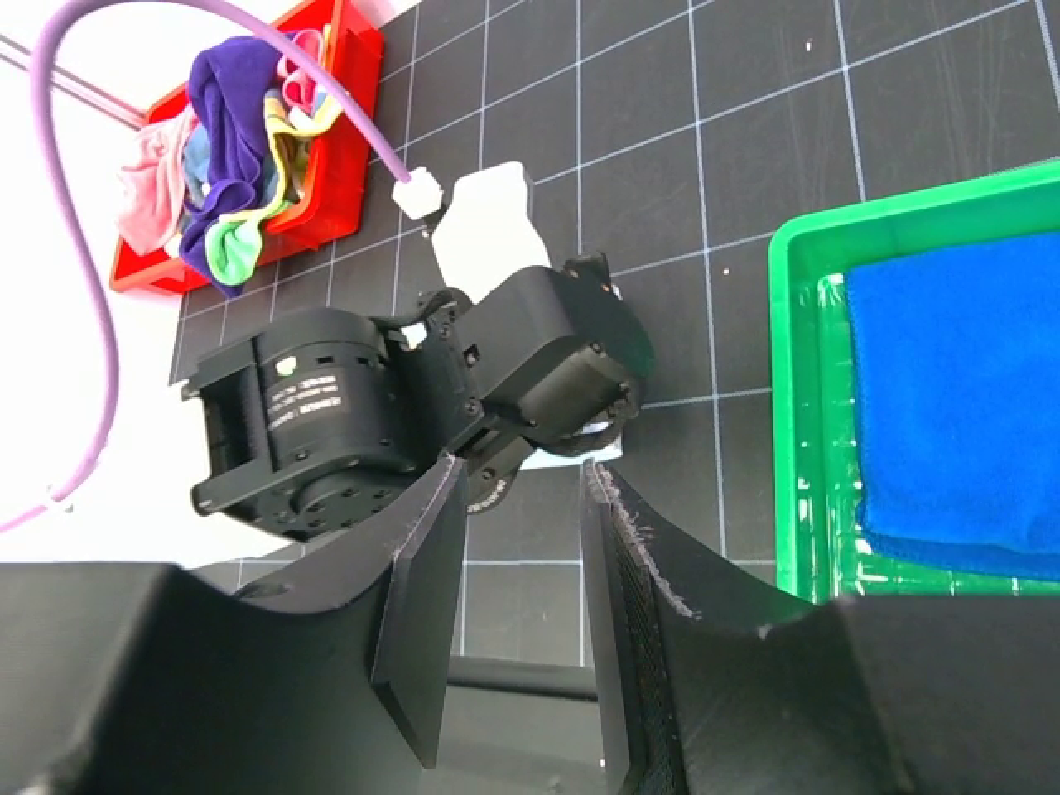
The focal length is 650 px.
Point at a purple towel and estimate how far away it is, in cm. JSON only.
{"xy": [234, 73], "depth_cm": 65.5}
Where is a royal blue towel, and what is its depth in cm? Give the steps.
Location: (954, 327)
Edge pixels: (953, 249), (953, 568)
Size in the image = 568 − 249 = 319 px
Physical size ≈ 17.2 cm
Depth = focal length × physical size ÷ size in the image = 650 × 17.2 ÷ 319 = 35.0 cm
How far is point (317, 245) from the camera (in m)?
0.725
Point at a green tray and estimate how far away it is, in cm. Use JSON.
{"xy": [825, 562], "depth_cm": 36.6}
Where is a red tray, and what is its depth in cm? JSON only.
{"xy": [325, 216], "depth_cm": 66.5}
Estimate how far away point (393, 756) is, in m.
0.078
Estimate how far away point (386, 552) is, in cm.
8.7
